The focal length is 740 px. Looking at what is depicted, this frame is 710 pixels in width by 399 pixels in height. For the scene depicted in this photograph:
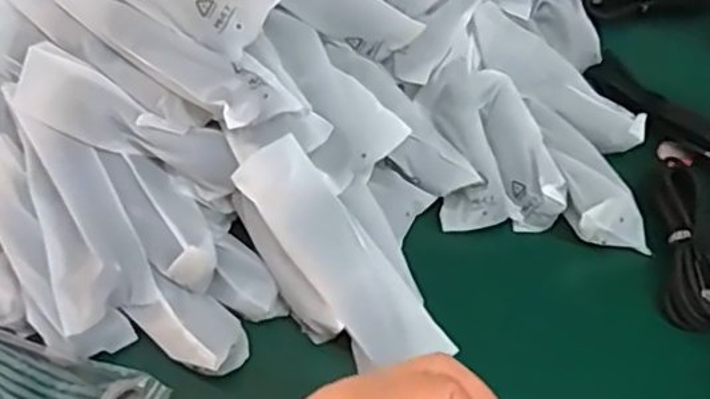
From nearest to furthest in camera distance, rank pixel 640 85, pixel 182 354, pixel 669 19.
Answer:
pixel 182 354 → pixel 640 85 → pixel 669 19

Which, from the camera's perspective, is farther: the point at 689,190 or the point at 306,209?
the point at 689,190

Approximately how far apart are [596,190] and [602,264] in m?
0.051

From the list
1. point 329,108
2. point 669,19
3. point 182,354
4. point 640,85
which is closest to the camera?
point 182,354

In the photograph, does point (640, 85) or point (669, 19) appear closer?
point (640, 85)

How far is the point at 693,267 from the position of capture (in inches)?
17.81

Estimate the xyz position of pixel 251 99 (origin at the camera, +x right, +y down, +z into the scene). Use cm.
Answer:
(-5.8, -5.7, 42.1)

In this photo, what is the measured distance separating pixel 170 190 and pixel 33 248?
86 millimetres

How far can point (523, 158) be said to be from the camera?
48.8 centimetres

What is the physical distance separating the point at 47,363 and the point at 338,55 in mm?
258

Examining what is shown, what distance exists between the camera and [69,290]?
17.08 inches

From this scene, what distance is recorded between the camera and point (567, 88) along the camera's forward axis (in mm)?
507

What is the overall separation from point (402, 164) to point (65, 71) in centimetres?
21.2

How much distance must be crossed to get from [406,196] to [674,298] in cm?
17.4

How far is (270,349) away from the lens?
453mm

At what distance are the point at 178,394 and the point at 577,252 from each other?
0.886 ft

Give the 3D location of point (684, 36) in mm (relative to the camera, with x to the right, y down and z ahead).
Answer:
(255, -126, 576)

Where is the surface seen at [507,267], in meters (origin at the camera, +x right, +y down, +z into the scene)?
(0.105, 0.047, 0.512)

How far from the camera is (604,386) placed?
1.645 feet

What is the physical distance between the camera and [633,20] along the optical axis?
57.8 cm

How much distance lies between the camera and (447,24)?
49.0 cm

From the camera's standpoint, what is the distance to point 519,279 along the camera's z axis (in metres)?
0.513
